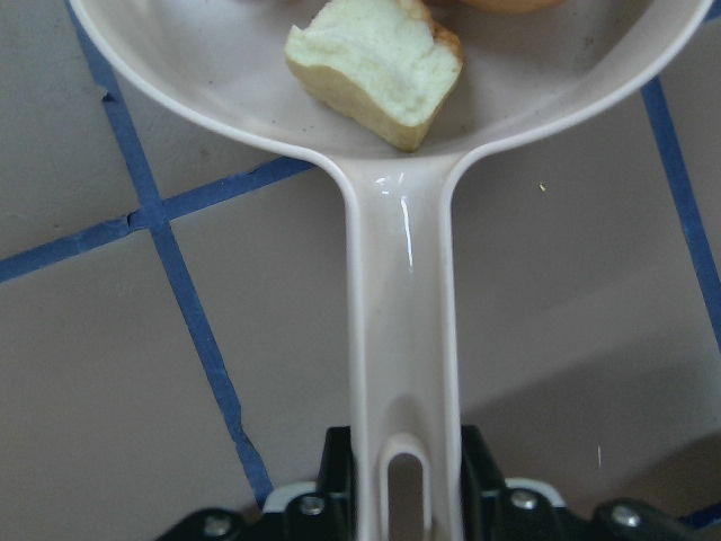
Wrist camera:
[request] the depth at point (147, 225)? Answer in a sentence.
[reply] Point (147, 225) lies at roughly 10.2 inches from the camera.
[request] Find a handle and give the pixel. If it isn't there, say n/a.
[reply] (402, 338)
